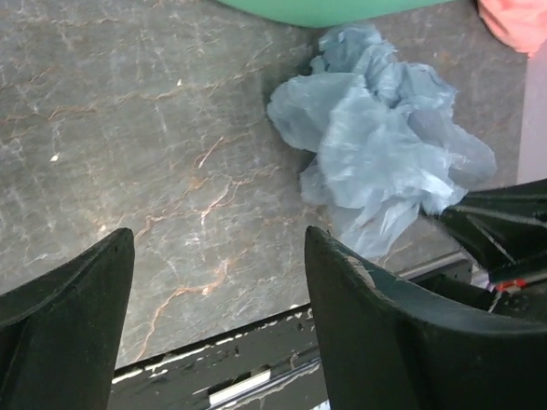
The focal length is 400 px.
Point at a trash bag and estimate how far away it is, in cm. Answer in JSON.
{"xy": [362, 112], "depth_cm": 30.0}
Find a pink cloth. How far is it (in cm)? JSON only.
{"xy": [522, 9], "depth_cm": 54.6}
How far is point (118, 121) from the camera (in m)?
0.281
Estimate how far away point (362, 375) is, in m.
0.089
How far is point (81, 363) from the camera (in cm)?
9.4
